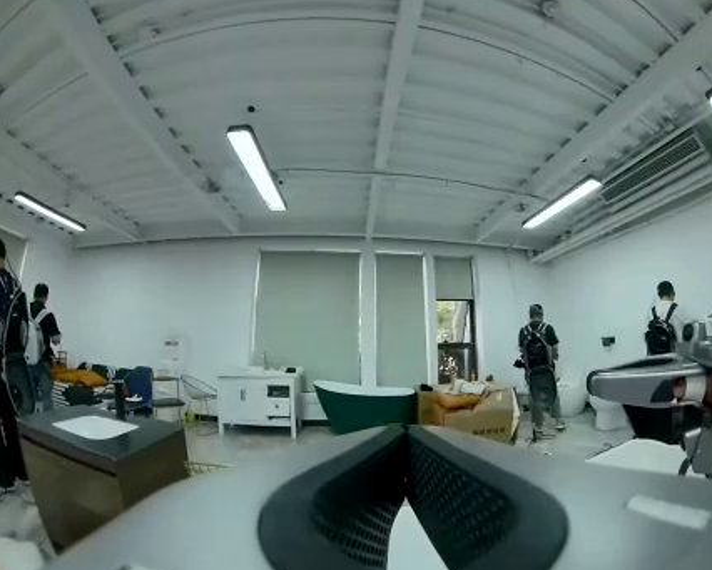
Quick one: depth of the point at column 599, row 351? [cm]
242.1 centimetres
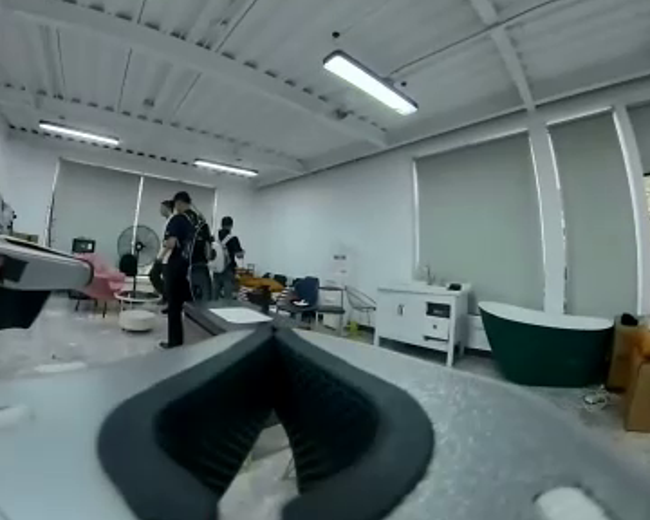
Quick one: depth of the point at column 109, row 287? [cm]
311.1 centimetres
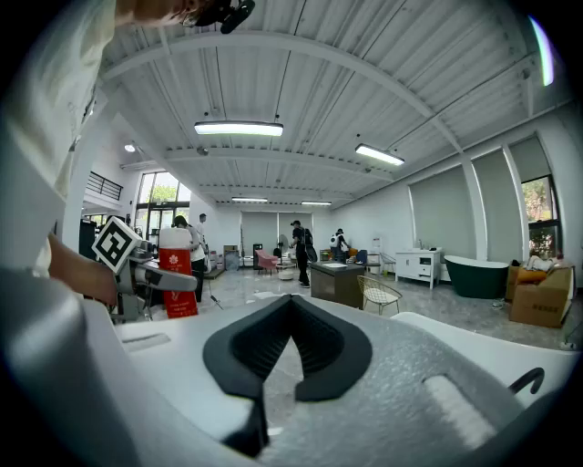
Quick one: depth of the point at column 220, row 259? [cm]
506.5 centimetres
